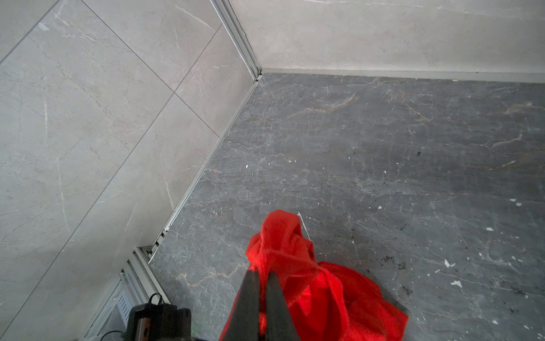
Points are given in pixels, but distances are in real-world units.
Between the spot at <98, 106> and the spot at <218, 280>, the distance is 0.473 meters.
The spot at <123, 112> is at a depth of 0.488 meters.
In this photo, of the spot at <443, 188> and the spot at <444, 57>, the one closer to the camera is the spot at <443, 188>.
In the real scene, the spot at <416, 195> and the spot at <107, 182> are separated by 0.704 meters, point to point.
